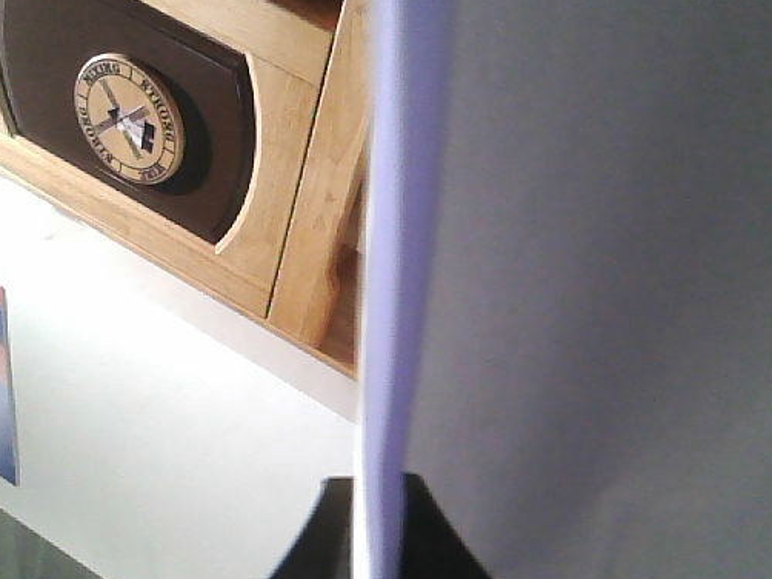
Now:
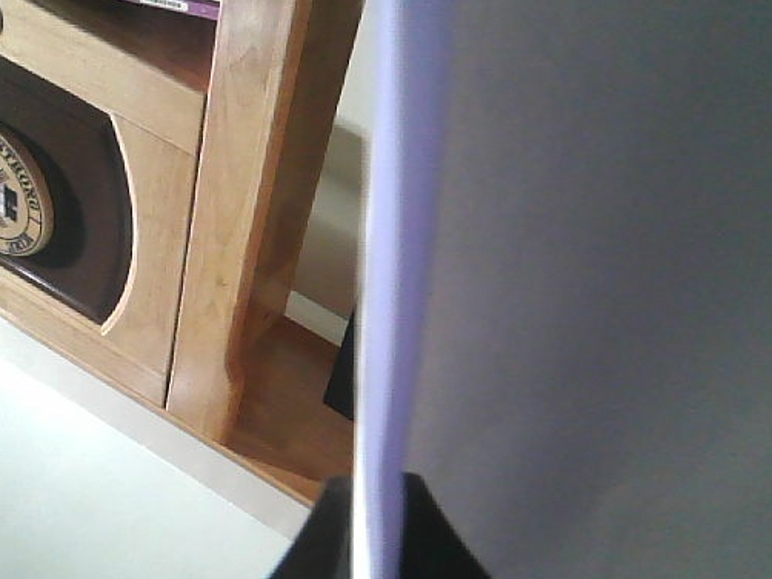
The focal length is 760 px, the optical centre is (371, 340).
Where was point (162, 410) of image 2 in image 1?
[263, 320]
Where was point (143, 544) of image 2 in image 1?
[231, 451]
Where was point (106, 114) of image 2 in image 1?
[243, 54]
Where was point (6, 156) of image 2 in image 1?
[150, 94]
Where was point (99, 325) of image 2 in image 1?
[213, 245]
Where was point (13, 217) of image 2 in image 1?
[148, 149]
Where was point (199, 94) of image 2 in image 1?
[328, 33]
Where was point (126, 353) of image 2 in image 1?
[237, 269]
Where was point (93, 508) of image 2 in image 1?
[186, 421]
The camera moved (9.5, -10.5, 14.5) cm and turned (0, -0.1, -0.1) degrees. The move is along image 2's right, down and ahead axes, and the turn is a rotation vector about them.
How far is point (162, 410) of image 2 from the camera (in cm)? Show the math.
In image 1: (263, 320)
Lens distortion: small
With the camera's turn undone = (263, 320) rotated by (0, 0.1, 0.1) degrees = (264, 320)
Disparity in x = 264 - 162 = 102 px
Pixels from centre = 264 - 371 = -107 px
Depth = (focal length * move right - pixels from centre * move ahead) / disparity = (760 * 9.5 - (-107) * 14.5) / 102 = (7220 - (-1551.5)) / 102 = 8771.5 / 102 = 86.0 cm
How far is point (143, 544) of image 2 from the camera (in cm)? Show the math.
In image 1: (231, 451)
Lens distortion: small
With the camera's turn undone = (231, 451) rotated by (0, 0.1, 0.1) degrees = (232, 451)
Disparity in y = 451 - 544 = -93 px
Pixels from centre = 451 - 340 = 111 px
Depth = (focal length * move down - pixels from centre * move ahead) / disparity = (760 * (-10.5) - 111 * 14.5) / (-93) = (-7980 - 1609.5) / (-93) = -9589.5 / (-93) = 103.1 cm
